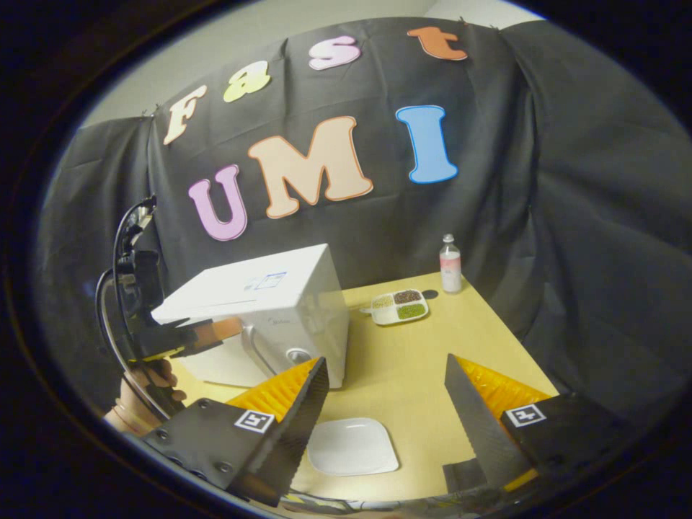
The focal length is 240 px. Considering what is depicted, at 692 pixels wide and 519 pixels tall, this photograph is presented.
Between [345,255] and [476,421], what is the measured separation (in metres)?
0.73

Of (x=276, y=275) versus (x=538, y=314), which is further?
(x=538, y=314)

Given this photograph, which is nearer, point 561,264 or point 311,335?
point 311,335

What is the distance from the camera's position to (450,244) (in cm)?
58.5

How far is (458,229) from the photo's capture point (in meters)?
0.69

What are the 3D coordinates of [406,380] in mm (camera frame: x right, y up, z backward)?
(107, -266, -377)

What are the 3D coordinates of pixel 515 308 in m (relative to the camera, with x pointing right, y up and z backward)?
(0.686, -0.227, -0.738)

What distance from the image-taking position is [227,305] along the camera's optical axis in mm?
354

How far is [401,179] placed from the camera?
65.9cm

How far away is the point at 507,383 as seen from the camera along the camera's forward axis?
8.0 cm

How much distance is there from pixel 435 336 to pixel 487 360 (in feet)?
0.48

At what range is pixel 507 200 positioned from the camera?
623mm

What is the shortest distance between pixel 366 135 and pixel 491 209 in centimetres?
49.0

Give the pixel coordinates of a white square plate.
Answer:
(352,447)

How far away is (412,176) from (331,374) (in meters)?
0.64

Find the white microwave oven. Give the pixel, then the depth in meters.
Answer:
[267, 317], 0.323 meters

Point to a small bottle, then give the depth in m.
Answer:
(450, 264), 0.584 m

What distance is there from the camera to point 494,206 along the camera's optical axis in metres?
0.64

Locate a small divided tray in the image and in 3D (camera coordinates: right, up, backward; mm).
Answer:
(398, 305), at (145, -149, -626)

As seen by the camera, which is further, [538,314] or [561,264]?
[538,314]

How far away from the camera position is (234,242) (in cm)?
82.6
